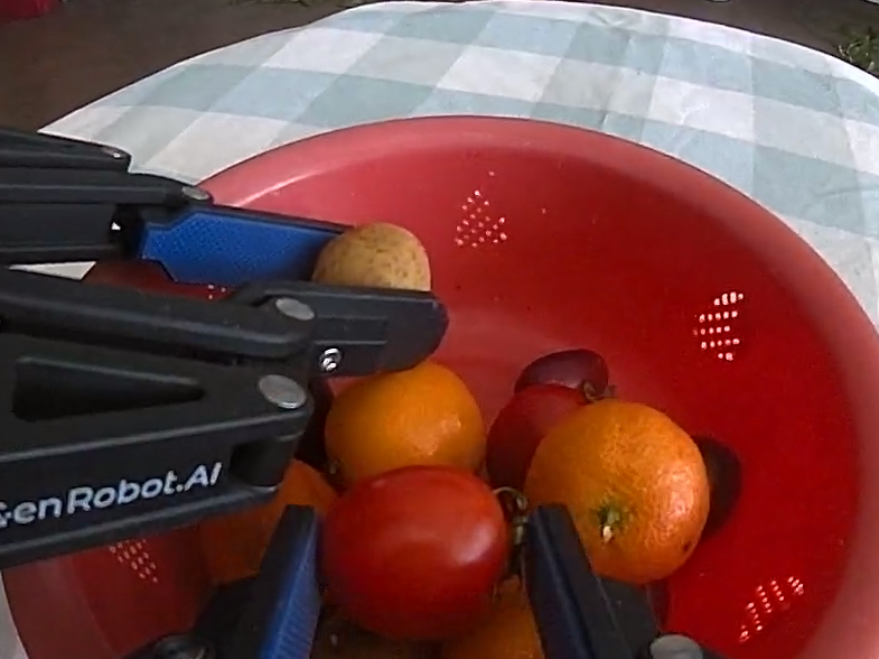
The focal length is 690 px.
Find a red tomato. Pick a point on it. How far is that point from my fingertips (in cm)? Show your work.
Where the fingertips would meet: at (428, 541), depth ≈ 12.9 cm
Red tomato: at (417, 540), depth ≈ 10.6 cm
Forward = object depth − fingertip depth = 10.6 − 12.9 = -2.3 cm
Right of the fingertips ≈ -0.2 cm
Down from the fingertips ≈ -0.7 cm
Total distance = √(forward² + right² + down²) = √((-2.3)² + (-0.2)² + (-0.7)²) = 2.4 cm
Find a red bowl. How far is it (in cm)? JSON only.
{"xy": [560, 237], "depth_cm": 20.0}
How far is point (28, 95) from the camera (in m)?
1.594
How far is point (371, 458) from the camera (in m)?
0.151
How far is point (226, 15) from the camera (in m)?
1.743
